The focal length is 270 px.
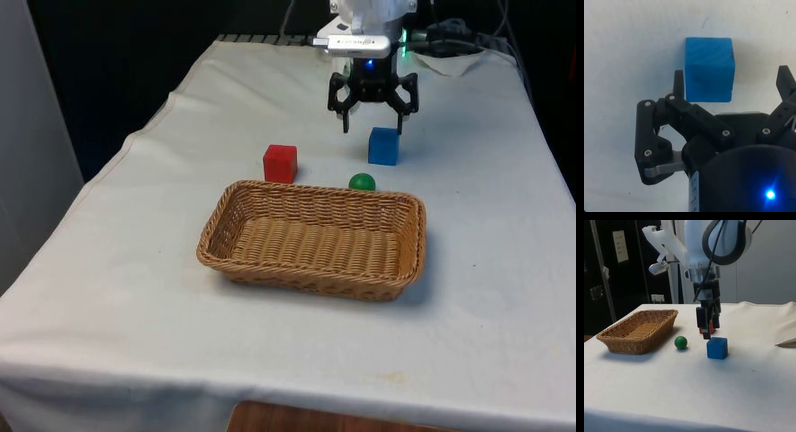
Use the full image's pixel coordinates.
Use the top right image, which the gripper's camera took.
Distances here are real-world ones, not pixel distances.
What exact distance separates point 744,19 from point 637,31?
11.2cm

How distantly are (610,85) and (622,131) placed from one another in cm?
8.7

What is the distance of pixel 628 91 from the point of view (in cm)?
35.0

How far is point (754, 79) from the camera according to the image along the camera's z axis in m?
0.33

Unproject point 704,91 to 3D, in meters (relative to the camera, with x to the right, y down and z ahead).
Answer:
(0.014, -0.015, 0.276)

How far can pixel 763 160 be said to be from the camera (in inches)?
4.40

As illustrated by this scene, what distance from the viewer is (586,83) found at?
343mm

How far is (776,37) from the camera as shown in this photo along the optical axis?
0.29 m

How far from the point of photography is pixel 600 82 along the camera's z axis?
340mm

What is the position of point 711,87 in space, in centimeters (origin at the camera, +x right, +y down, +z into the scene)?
(2.2, -1.9, 27.2)

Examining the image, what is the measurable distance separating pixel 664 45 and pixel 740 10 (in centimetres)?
8.9

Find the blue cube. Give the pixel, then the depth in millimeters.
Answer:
[709, 68], 257 millimeters

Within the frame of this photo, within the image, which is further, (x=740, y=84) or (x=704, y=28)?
(x=740, y=84)

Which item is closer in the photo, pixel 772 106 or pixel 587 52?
pixel 587 52

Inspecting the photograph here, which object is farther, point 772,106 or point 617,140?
point 617,140

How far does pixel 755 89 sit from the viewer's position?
0.34 meters

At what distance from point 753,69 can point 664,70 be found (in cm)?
10.6

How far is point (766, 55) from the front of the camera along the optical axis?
30.3 cm
